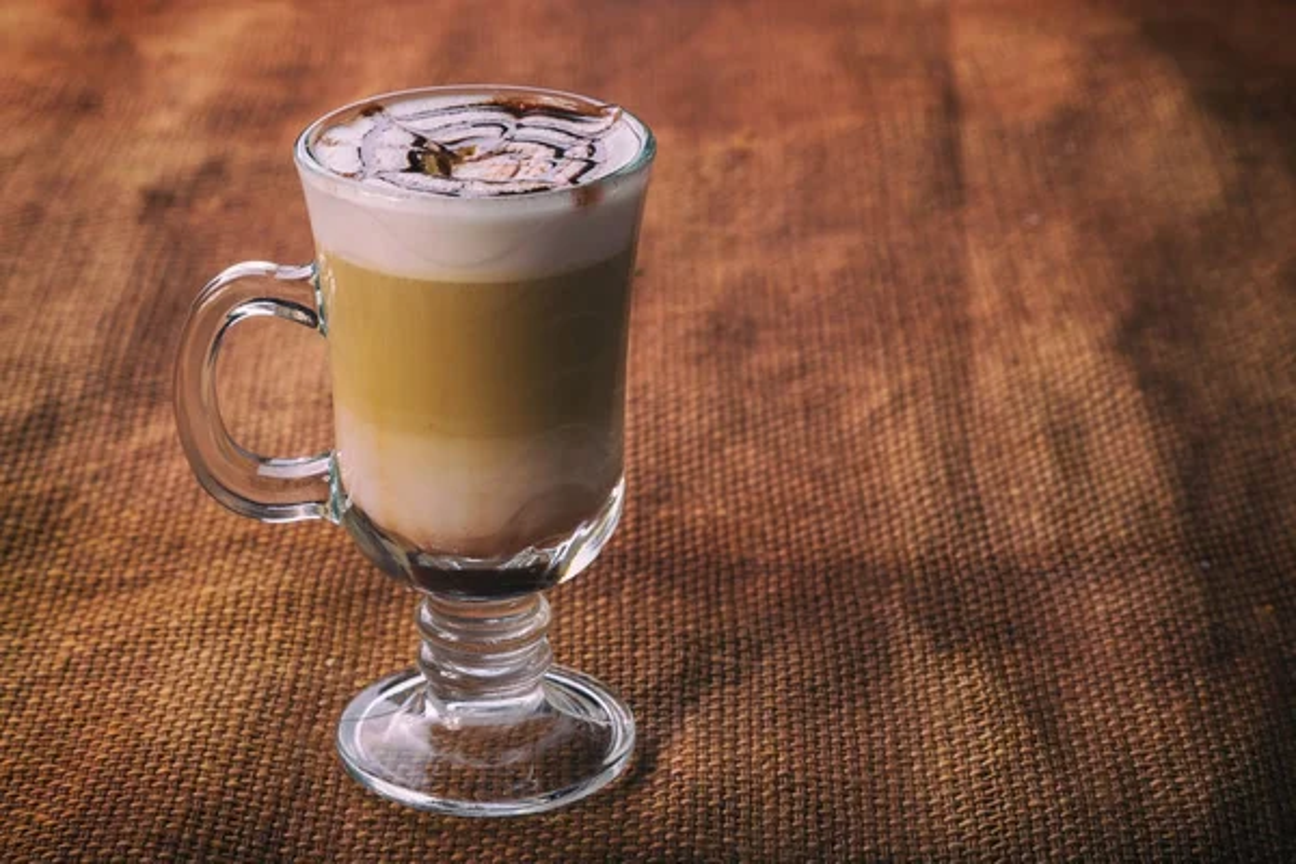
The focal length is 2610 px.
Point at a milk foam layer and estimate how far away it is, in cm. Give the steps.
Location: (478, 219)
Edges: (309, 201), (642, 197)
Size in pixels = √((642 - 309)² + (201 - 197)²) = 333 px
Physical size ≈ 6.9 cm
Depth = focal length · physical size / size in pixels = 2610 · 6.9 / 333 = 54.1 cm
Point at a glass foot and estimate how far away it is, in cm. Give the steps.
Location: (487, 746)
Edges: (338, 748), (633, 744)
Size in pixels = √((633 - 338)² + (748 - 744)²) = 295 px
Physical size ≈ 6.9 cm
Depth = focal length · physical size / size in pixels = 2610 · 6.9 / 295 = 61.0 cm
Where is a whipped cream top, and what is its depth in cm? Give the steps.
Location: (478, 145)
Edges: (309, 145), (642, 141)
Size in pixels = √((642 - 309)² + (145 - 141)²) = 333 px
Physical size ≈ 7.2 cm
Depth = focal length · physical size / size in pixels = 2610 · 7.2 / 333 = 56.4 cm
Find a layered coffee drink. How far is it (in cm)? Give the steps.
Location: (476, 314)
Edges: (476, 93), (484, 560)
Size in pixels = √((484 - 476)² + (560 - 93)²) = 467 px
Physical size ≈ 10.0 cm
Depth = focal length · physical size / size in pixels = 2610 · 10.0 / 467 = 55.9 cm
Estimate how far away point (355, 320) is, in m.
0.562
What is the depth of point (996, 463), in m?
0.742
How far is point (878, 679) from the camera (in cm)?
63.1
